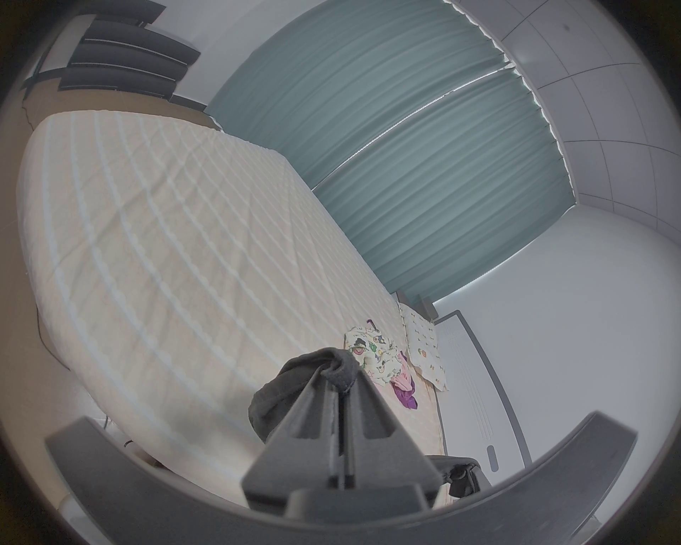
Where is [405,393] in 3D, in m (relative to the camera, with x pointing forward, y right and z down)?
(0.687, 0.286, 0.527)

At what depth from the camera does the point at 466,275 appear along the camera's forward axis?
1727 mm

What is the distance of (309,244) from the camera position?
2.578 feet

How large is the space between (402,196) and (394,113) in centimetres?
73.8

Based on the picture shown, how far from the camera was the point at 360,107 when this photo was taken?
124.2 cm

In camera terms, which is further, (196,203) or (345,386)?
(196,203)

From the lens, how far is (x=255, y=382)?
0.959 feet

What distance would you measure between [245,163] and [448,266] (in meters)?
1.89

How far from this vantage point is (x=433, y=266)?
175.2 centimetres

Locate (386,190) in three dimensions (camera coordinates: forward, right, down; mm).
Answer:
(1522, 411, -719)

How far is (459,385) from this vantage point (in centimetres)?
98.2

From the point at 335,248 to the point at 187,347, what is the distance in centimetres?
89.7

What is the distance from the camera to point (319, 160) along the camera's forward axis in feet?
4.92

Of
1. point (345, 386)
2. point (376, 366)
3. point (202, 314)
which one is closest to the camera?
point (345, 386)

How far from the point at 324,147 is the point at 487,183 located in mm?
1531

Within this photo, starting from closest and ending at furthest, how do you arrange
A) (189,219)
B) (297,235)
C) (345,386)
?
(345,386), (189,219), (297,235)

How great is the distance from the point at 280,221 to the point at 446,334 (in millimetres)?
1547

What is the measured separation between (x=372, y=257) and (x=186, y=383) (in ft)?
5.70

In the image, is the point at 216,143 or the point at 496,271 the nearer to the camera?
the point at 216,143

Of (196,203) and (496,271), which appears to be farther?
(496,271)

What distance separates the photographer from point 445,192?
143.1 centimetres

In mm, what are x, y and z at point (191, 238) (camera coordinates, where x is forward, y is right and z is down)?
(328, -319, -72)

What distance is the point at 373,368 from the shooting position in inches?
21.23
